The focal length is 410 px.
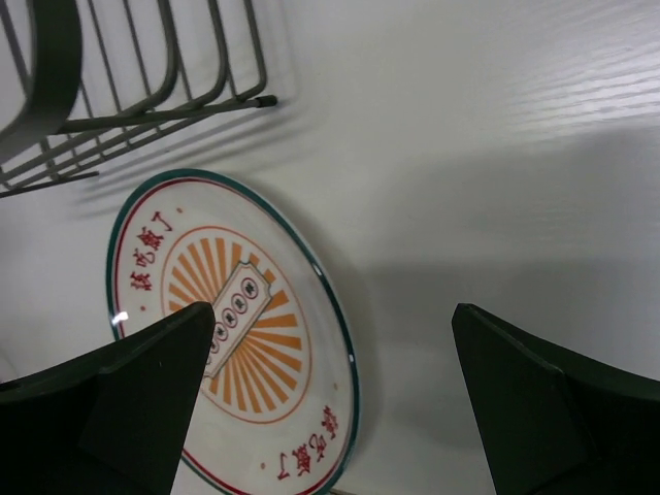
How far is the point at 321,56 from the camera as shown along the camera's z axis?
0.556 feet

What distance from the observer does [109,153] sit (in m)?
0.272

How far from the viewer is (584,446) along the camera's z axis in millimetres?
71

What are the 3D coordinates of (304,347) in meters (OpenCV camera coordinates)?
(-0.017, 0.049, 0.211)

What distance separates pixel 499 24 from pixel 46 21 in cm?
12.6

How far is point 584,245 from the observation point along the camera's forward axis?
13.3 cm

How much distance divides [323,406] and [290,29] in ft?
0.594

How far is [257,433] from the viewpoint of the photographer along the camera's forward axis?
0.819ft

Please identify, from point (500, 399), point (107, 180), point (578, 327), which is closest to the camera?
point (500, 399)

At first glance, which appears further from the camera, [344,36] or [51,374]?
[344,36]

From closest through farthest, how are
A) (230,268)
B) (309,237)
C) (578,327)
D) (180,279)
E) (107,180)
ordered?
(578,327) → (309,237) → (230,268) → (180,279) → (107,180)

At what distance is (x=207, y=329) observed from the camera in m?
0.143

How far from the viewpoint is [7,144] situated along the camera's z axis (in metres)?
0.093

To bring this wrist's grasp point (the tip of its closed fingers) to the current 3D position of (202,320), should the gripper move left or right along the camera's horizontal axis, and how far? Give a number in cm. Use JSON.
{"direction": "left", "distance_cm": 4.3}

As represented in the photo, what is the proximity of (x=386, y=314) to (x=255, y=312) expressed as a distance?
0.081m

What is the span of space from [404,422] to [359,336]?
0.045 meters

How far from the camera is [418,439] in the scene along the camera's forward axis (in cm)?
18.6

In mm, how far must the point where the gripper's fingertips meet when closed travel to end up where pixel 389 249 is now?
41

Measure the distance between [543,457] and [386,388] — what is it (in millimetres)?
109

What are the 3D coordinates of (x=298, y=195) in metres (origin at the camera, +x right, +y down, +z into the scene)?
(-0.018, -0.027, 0.192)

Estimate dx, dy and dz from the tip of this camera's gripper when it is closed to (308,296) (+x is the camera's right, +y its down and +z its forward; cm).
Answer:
(-1.1, 0.0, 5.3)

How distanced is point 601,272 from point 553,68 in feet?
0.222

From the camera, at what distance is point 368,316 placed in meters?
0.186

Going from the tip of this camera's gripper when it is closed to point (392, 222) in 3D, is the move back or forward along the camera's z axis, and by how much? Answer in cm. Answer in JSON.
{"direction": "forward", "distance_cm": 2.0}

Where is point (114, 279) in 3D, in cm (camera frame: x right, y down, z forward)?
(-15.1, 1.9, 27.4)

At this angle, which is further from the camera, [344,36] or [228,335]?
[228,335]
